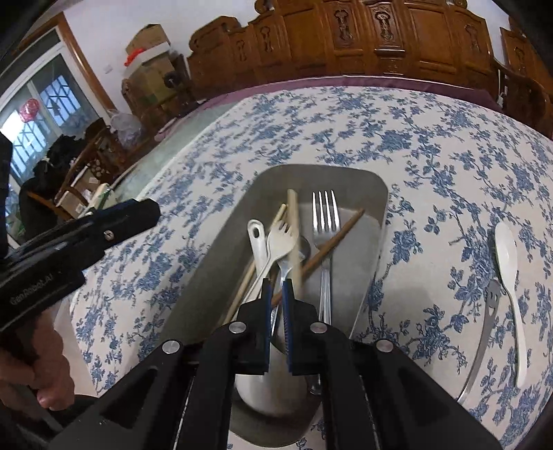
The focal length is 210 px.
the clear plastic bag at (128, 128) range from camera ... 1.262 metres
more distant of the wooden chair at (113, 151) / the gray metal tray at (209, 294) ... the wooden chair
